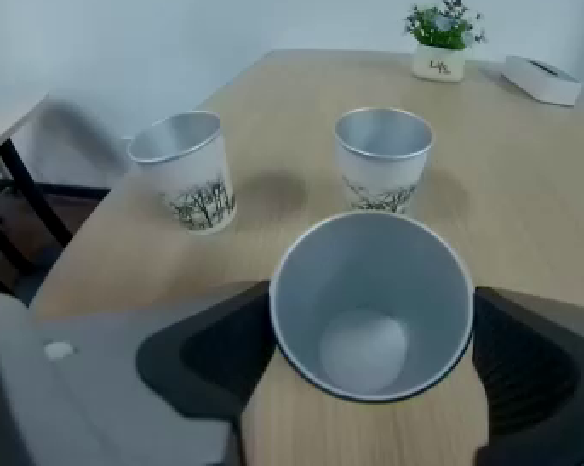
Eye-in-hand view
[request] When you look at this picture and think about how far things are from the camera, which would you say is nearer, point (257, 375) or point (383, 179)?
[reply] Point (257, 375).
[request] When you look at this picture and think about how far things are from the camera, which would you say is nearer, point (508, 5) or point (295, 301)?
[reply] Point (295, 301).
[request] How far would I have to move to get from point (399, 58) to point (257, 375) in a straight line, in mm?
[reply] 783 mm.
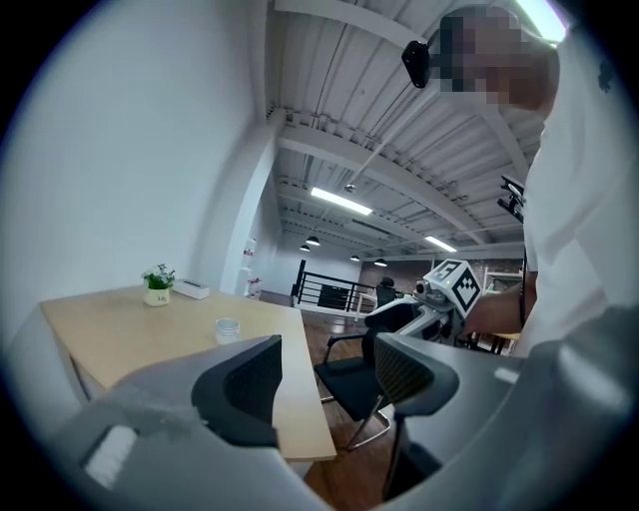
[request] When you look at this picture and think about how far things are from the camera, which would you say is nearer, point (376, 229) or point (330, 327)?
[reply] Point (330, 327).
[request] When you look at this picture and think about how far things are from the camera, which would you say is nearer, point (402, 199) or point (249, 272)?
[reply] Point (249, 272).
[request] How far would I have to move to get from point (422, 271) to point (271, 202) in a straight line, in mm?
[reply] 4924 mm.
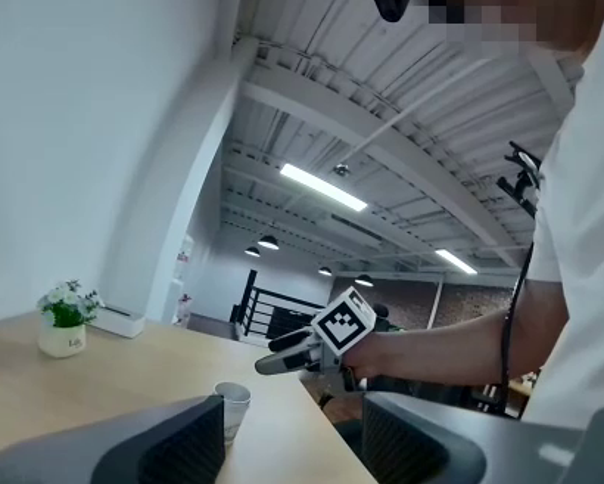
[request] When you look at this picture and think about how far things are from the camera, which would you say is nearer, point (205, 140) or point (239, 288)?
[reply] Point (205, 140).
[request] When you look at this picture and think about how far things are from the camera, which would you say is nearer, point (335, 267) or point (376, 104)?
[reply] Point (376, 104).
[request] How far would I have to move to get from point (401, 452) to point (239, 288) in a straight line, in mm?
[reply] 4579 mm.
